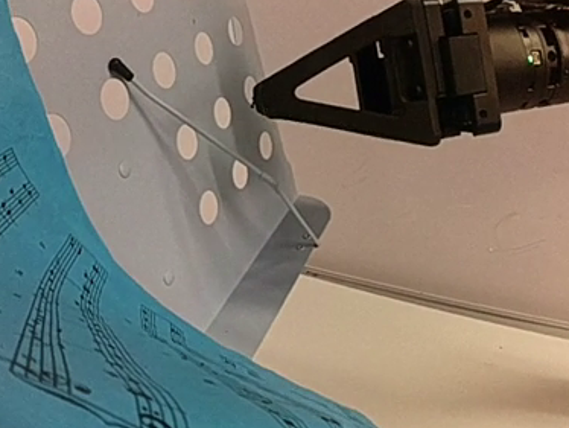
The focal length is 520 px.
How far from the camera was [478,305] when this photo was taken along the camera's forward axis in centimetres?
88.1

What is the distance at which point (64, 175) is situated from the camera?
0.624ft

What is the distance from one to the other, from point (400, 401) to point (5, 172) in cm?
68.8

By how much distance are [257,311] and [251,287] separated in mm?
23

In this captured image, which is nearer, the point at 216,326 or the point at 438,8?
the point at 438,8

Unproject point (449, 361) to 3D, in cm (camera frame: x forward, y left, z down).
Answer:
(77.4, -25.9, 23.8)

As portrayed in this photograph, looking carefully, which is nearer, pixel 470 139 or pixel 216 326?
pixel 216 326

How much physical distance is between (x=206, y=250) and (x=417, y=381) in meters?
0.565

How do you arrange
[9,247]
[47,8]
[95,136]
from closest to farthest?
[9,247] → [47,8] → [95,136]

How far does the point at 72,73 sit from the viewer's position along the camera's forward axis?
0.206 metres

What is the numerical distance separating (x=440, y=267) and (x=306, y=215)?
566 mm

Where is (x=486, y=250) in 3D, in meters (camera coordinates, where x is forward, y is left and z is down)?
(0.822, -0.336, 0.063)

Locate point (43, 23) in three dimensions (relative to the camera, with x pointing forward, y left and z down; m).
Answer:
(0.190, 0.102, -0.077)

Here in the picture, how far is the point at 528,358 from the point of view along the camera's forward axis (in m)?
0.745

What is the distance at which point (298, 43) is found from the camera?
79.0 centimetres

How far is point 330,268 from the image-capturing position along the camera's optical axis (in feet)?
3.350

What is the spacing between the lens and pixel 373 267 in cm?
96.6

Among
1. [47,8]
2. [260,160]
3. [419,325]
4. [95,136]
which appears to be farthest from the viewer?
[419,325]

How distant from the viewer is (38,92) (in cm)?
18.9

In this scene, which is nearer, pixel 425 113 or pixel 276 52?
pixel 425 113

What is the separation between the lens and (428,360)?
0.784m

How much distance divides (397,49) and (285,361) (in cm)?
69.5

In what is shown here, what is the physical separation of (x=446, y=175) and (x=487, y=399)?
35.4 centimetres
